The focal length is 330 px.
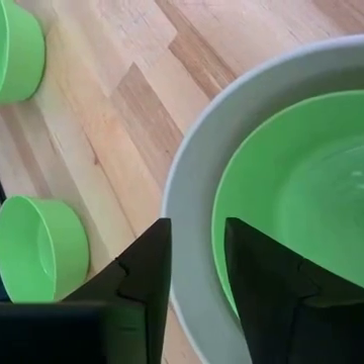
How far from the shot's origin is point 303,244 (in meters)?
0.18

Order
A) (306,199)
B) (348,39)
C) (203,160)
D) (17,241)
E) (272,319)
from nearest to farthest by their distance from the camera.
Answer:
(272,319) < (348,39) < (203,160) < (306,199) < (17,241)

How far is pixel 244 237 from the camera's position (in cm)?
9.0

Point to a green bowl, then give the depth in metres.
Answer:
(345, 202), 0.168 metres

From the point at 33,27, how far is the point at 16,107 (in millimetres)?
104

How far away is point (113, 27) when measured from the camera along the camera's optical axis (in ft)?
0.91

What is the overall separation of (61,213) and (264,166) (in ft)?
0.70

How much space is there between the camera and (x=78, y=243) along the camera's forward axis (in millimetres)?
306

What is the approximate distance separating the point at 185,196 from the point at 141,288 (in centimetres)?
10.3

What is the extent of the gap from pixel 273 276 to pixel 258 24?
6.84 inches

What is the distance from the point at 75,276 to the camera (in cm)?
30.1

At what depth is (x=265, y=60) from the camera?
197 mm

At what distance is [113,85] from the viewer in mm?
282

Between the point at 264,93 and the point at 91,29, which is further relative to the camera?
the point at 91,29

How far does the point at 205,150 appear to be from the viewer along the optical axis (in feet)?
0.50

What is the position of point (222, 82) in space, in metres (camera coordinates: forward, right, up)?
(0.216, 0.026, 0.065)

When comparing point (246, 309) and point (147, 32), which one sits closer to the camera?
point (246, 309)

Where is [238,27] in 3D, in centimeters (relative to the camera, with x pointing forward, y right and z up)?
(20.6, 3.5, 9.6)
